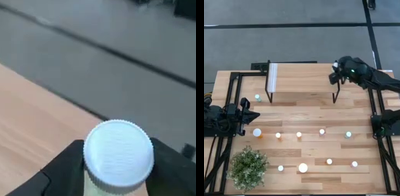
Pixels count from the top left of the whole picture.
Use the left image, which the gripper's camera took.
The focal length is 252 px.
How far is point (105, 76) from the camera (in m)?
1.881
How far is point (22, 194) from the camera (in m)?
0.061
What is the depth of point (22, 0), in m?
2.731
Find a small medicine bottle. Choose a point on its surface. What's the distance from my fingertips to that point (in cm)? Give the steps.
Where the fingertips would meet: pixel (113, 150), depth ≈ 10.9 cm
Small medicine bottle: pixel (118, 159), depth ≈ 8.8 cm
Ahead = object depth − fingertip depth = 8.8 − 10.9 = -2.1 cm
Right of the fingertips ≈ -0.1 cm
Down from the fingertips ≈ -0.1 cm
Total distance = √(ahead² + right² + down²) = √((-2.1)² + (-0.1)² + (-0.1)²) = 2.1 cm
